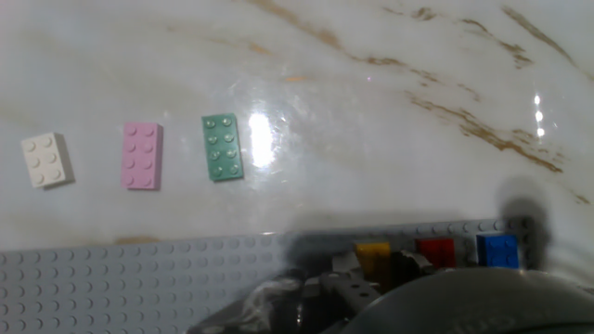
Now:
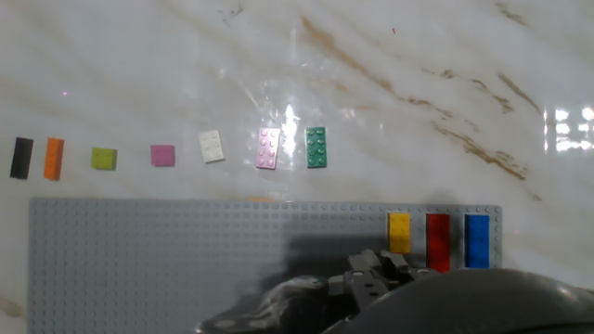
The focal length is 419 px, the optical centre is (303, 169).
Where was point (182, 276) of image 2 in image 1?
out of view
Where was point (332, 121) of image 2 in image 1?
[248, 102]
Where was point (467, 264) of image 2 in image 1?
hidden
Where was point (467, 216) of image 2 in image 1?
[480, 238]
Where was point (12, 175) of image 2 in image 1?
out of view
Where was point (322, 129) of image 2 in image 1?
[230, 117]
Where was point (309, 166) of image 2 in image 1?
[214, 179]
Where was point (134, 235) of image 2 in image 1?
out of view
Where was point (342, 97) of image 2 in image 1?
[261, 64]
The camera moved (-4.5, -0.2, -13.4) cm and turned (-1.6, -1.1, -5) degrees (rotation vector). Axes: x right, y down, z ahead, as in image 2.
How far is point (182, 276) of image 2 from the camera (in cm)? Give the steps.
Same point in image 1: out of view, so can't triangulate
Estimated depth ~ 33.8 cm
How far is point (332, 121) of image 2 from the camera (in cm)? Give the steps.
Same point in image 1: (248, 102)
Lens distortion: small
Corrected for the turn = (248, 102) rotated by (1.6, 1.1, 5) degrees = (262, 86)
Shift in x = 262 - 332 = -70 px
Pixels from centre = 262 - 303 = -41 px
Depth = (focal length * move right - pixels from centre * move ahead) / shift = (419 * (-4.5) - (-41) * (-13.4)) / (-70) = (-1885.5 - 549.4) / (-70) = -2434.9 / (-70) = 34.8 cm
